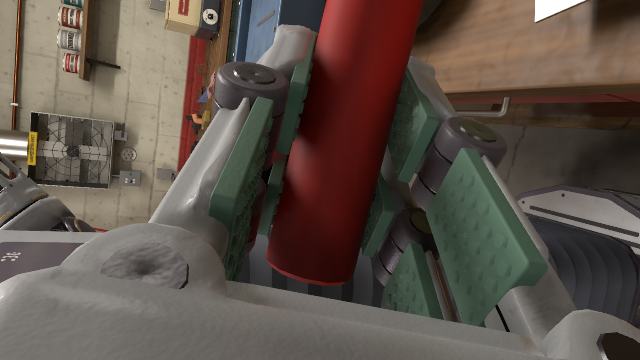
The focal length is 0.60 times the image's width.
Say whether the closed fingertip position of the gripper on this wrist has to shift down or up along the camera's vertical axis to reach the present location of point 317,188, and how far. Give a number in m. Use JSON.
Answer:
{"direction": "down", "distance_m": 0.017}

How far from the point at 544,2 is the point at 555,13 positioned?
16 mm

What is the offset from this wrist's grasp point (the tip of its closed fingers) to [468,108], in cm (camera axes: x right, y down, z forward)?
(50.8, -23.2, 122.1)

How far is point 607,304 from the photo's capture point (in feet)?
2.522

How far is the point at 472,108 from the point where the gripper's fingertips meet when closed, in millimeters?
1330

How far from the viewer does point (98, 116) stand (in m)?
2.582

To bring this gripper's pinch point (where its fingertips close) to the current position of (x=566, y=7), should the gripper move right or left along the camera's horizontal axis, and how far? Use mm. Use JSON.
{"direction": "right", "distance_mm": 180}

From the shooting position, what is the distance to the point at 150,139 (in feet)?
8.954

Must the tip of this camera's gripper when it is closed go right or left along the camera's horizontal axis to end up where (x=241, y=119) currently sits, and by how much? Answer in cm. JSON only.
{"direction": "left", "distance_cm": 2.0}

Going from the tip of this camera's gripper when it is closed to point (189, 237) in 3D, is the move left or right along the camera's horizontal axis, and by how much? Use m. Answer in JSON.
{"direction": "left", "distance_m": 0.020}

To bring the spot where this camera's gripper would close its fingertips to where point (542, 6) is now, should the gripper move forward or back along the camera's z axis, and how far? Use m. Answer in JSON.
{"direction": "forward", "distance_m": 0.185}

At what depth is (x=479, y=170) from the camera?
0.255 ft

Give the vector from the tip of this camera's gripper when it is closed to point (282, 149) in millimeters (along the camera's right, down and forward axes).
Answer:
(-15, 7, -28)

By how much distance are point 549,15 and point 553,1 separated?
0.034ft

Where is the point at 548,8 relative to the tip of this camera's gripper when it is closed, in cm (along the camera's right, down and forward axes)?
(17.5, -12.0, 18.0)

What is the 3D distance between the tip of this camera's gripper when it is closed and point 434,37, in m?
0.429

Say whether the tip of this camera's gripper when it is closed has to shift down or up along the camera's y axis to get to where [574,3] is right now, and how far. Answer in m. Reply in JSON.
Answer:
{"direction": "up", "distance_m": 0.116}

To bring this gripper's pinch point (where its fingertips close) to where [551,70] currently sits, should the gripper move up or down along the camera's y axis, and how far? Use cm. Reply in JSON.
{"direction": "up", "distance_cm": 8.3}

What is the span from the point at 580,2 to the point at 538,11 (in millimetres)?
34

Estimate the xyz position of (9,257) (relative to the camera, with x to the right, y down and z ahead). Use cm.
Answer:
(-41.4, 10.3, 52.0)
